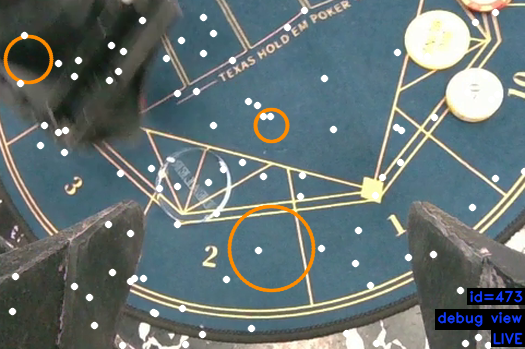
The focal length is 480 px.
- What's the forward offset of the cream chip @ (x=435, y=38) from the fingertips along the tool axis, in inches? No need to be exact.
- 9 inches
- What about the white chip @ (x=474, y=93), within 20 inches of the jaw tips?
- yes
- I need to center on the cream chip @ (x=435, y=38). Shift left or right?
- right
